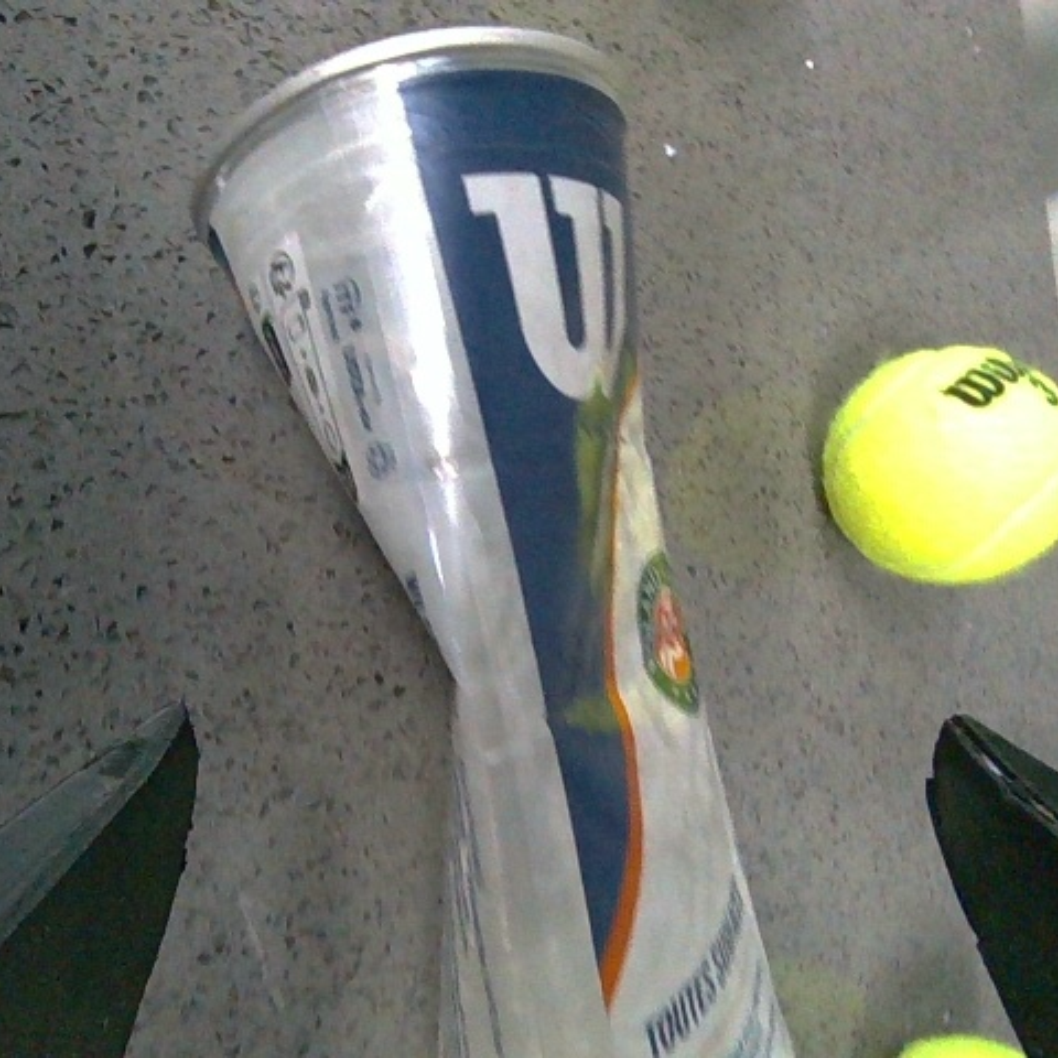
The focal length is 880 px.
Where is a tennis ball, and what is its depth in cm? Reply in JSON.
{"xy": [951, 461], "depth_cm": 22.2}
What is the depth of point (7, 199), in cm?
14.6
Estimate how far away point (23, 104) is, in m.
0.148
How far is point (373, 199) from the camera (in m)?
0.110
